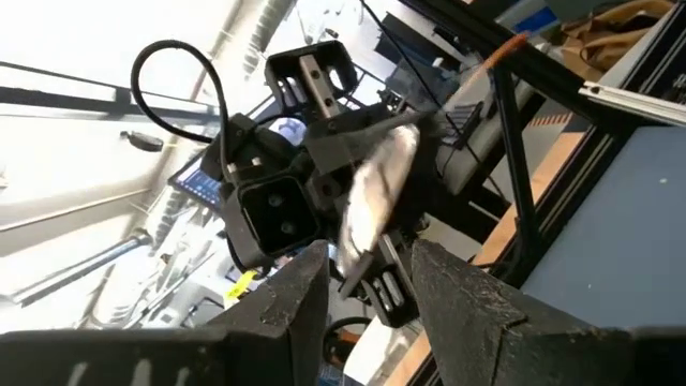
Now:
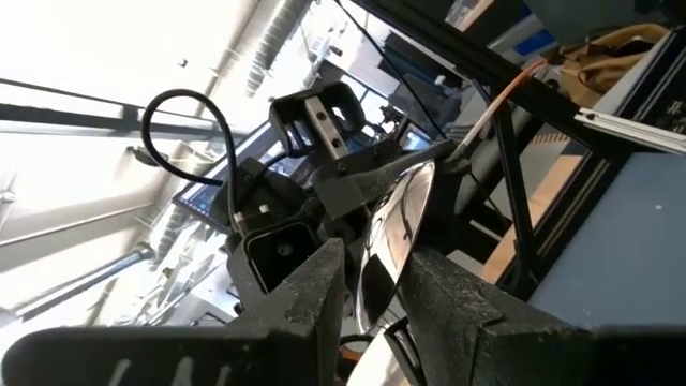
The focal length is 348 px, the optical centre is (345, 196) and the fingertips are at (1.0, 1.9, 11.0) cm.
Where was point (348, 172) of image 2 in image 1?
[338, 130]
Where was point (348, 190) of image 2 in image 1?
[337, 148]
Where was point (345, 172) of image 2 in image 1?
[335, 130]
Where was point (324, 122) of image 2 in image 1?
[317, 81]
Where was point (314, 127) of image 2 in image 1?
[308, 84]
